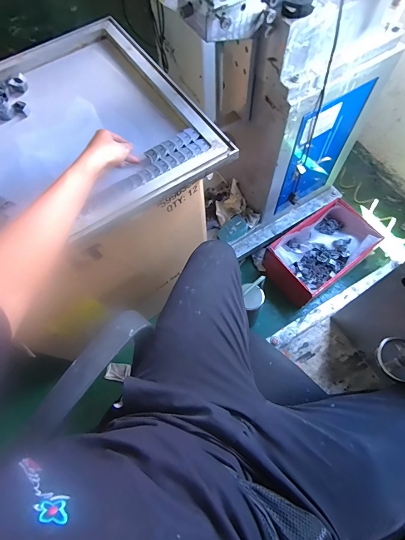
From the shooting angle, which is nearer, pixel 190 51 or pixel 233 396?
pixel 233 396

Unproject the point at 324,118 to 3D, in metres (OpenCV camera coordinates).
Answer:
(0.333, -0.413, 0.812)

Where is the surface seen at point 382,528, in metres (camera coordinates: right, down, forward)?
(0.251, 0.361, 0.415)

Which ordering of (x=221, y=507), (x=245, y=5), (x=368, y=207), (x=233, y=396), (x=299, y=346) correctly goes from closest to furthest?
1. (x=221, y=507)
2. (x=233, y=396)
3. (x=245, y=5)
4. (x=299, y=346)
5. (x=368, y=207)

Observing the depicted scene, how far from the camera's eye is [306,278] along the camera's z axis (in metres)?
1.132

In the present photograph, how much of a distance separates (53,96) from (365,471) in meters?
0.978

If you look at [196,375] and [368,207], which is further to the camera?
[368,207]

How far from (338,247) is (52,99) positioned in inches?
41.07

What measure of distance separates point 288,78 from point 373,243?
26.65 inches

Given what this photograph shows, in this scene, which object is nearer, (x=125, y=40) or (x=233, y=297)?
(x=233, y=297)

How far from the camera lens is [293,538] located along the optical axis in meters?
0.345

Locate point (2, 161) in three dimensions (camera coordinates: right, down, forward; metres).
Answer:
(-0.439, -0.238, 0.652)

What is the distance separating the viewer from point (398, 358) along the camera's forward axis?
0.607 m

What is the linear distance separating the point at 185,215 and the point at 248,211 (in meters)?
0.495

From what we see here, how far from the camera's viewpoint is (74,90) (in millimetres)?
737

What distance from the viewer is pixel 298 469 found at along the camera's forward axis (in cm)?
44.1

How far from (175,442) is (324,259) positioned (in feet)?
3.160

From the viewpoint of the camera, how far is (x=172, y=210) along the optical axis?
0.684 m

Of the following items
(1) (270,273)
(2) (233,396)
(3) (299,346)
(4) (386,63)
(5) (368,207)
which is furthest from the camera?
(5) (368,207)

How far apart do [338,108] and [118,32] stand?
0.608 metres

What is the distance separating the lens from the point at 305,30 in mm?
590

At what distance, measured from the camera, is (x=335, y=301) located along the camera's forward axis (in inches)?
42.45

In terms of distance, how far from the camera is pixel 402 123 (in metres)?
1.126
